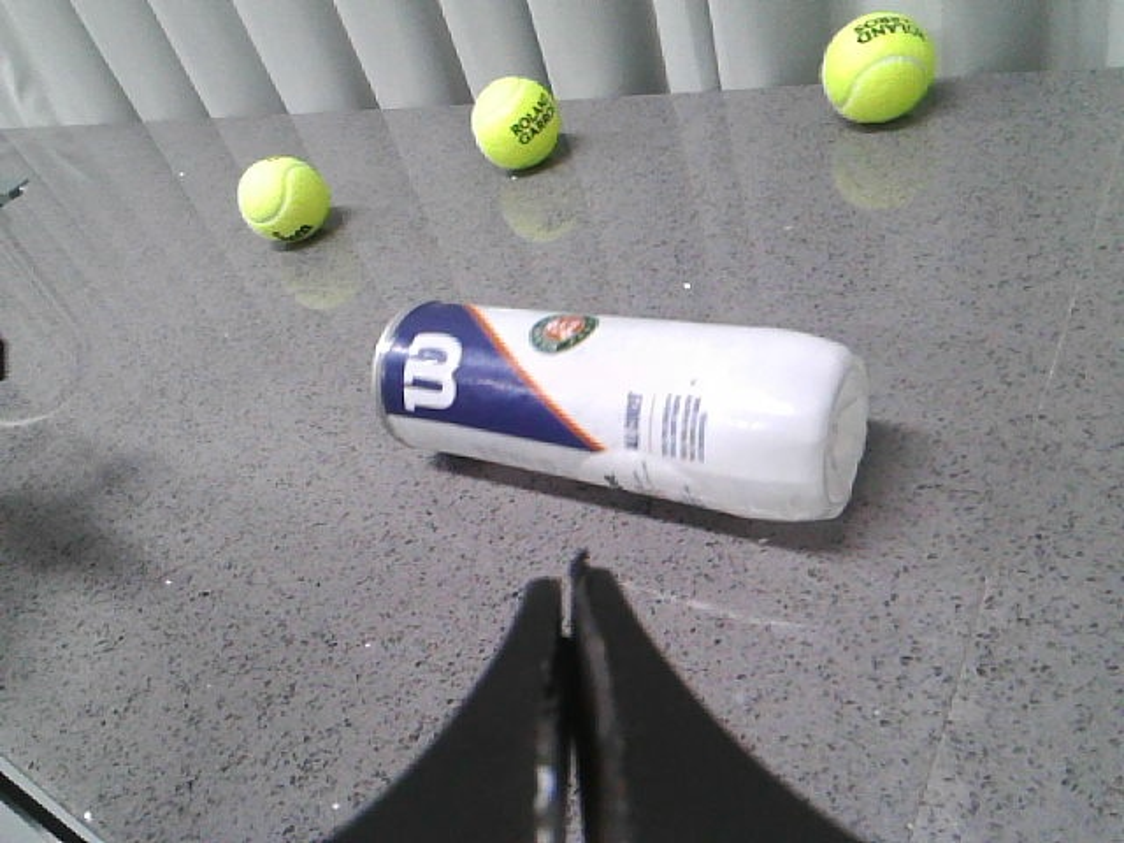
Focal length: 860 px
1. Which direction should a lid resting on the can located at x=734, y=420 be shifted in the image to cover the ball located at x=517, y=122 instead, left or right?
left
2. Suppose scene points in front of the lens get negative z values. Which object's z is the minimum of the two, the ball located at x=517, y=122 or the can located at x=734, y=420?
the ball
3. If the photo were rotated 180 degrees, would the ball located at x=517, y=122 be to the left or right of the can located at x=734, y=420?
right
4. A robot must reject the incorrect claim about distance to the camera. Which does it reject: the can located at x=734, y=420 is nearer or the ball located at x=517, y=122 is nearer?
the ball is nearer
